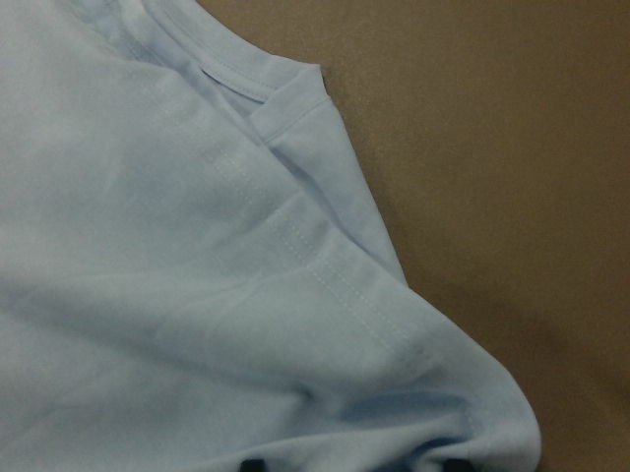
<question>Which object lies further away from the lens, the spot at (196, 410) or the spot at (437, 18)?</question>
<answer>spot at (437, 18)</answer>
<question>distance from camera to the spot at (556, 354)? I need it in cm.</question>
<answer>15.6</answer>
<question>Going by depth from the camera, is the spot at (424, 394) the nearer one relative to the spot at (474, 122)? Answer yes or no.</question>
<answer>yes</answer>
